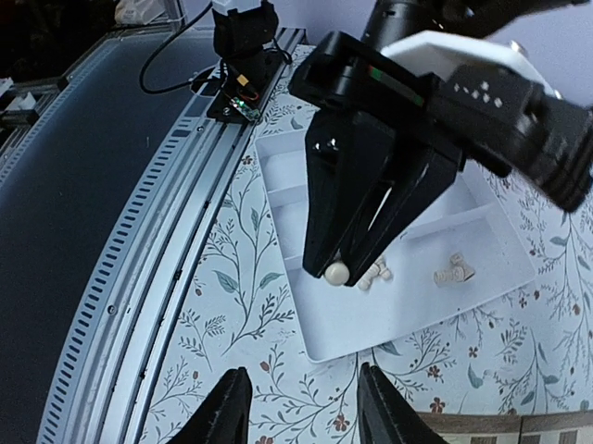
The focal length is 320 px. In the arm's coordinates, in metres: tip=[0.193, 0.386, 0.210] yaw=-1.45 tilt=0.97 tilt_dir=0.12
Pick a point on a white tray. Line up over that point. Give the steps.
White tray: pixel (343, 319)
Spot straight below the gripper: (303, 385)
Offset right in the image ≈ 0.041 m
Offset up in the image ≈ 0.064 m
Image right, in the arm's axes = (cos(yaw), sin(yaw)) = (cos(-1.45), sin(-1.45)) = (0.121, -0.993)
Image up, in the arm's axes = (-sin(yaw), cos(yaw)) = (0.993, 0.121)
Move = offset right × image right + offset up × image up = 0.041 × (0.121, -0.993) + 0.064 × (0.993, 0.121) = (0.069, -0.033) m
Target = tip + move = (0.193, 0.386) + (0.069, -0.033) = (0.262, 0.353) m
Length of the move = √(0.069² + (-0.033)²) = 0.076 m
Lined up to begin with (within 0.02 m)? 0.076 ≥ 0.02, so no
